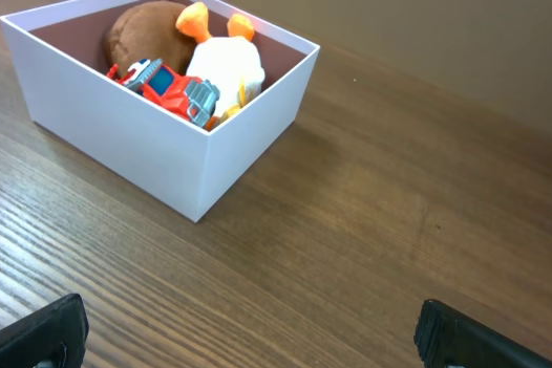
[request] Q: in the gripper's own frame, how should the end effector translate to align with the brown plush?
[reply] Left by 10.6 centimetres / up by 6.9 centimetres
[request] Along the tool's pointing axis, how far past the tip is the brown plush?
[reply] 26.3 centimetres
